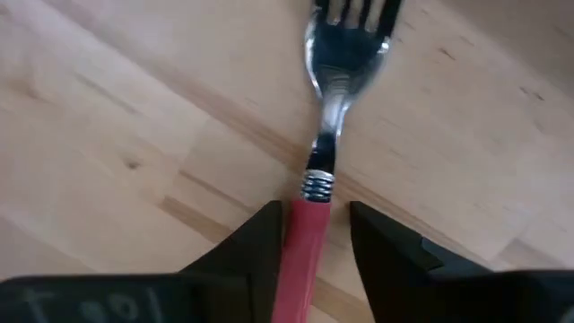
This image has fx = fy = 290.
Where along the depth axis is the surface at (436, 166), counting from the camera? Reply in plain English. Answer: The camera sees the surface at (436, 166) at a depth of 3.9 inches.
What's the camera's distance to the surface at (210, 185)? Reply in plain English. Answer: Measured from the camera, the surface at (210, 185) is 4.3 inches away.
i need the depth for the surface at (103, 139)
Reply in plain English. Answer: In camera coordinates, the surface at (103, 139) has a depth of 4.2 inches.
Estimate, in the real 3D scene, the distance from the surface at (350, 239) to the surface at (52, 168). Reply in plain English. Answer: The straight-line distance between the surface at (350, 239) and the surface at (52, 168) is 4.7 inches.
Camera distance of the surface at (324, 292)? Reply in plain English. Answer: Looking through the camera, the surface at (324, 292) is about 4.6 inches away.
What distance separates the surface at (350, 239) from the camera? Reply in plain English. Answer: The surface at (350, 239) sits 4.3 inches from the camera.
